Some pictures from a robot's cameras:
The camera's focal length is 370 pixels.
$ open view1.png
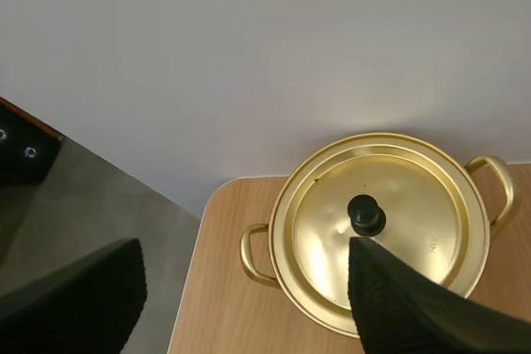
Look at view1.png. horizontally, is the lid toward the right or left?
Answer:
right
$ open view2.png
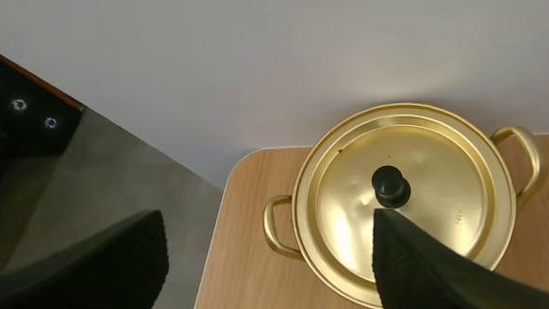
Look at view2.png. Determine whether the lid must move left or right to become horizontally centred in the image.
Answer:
left
